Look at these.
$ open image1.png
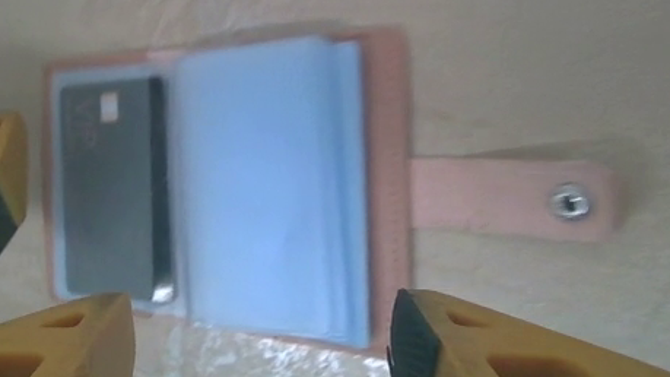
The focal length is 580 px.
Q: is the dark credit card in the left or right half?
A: Left
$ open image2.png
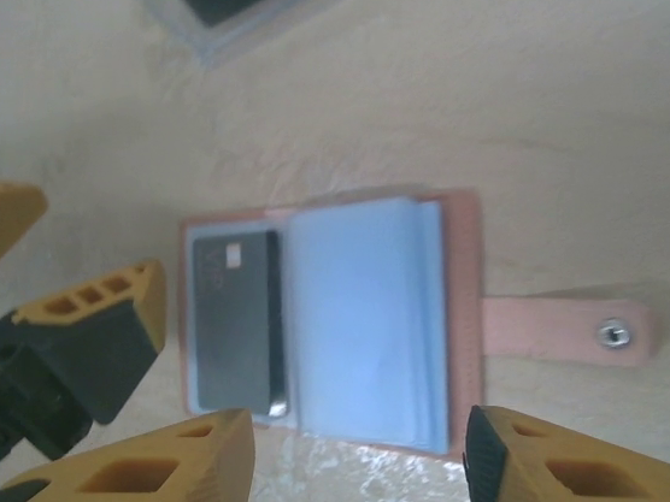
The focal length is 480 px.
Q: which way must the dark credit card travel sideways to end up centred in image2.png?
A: Right
